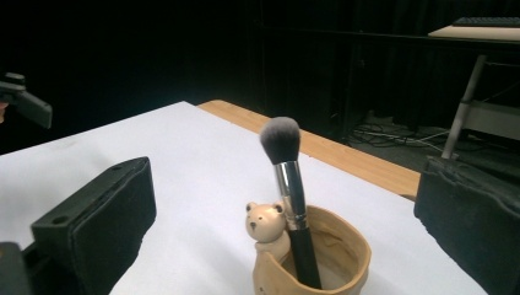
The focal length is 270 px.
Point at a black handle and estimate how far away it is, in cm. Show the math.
Pixel: (302, 248)
Edge pixels: (295, 261), (314, 257)
Size in the image = sqrt((314 - 295)**2 + (261 - 257)**2) = 19 px
True size ~ 1.4 cm
Depth = focal length * true size / size in the image = 270 * 1.4 / 19 = 19.9 cm
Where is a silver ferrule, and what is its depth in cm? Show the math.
Pixel: (286, 169)
Edge pixels: (285, 163), (300, 229)
Size in the image = sqrt((300 - 285)**2 + (229 - 163)**2) = 68 px
True size ~ 4.9 cm
Depth = focal length * true size / size in the image = 270 * 4.9 / 68 = 19.5 cm
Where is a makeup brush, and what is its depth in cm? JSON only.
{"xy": [280, 130], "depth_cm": 20.1}
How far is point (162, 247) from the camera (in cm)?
28.4
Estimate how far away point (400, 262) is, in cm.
25.5
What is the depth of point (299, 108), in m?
1.704
